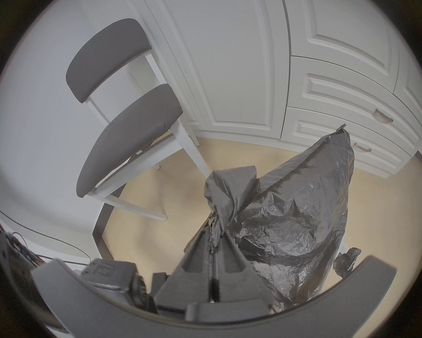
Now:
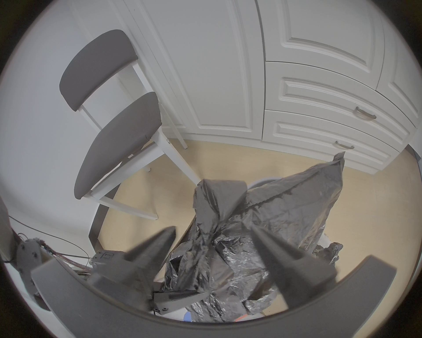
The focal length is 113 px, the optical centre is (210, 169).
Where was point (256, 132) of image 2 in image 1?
[275, 130]
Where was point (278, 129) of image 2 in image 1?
[299, 128]
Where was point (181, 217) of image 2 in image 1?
[192, 219]
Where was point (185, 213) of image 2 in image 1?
[196, 214]
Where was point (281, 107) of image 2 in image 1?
[304, 105]
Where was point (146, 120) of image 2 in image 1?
[163, 109]
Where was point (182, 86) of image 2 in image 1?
[198, 79]
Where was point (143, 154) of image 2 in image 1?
[158, 147]
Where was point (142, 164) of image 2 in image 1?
[155, 160]
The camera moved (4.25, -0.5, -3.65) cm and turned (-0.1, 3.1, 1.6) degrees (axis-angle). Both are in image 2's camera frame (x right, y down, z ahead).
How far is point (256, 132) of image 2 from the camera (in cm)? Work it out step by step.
In image 1: (275, 130)
Lens distortion: too large to triangulate
Depth by eye ≈ 51.6 cm
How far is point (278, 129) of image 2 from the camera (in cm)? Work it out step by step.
In image 1: (299, 128)
Lens distortion: too large to triangulate
Depth by eye ≈ 44.2 cm
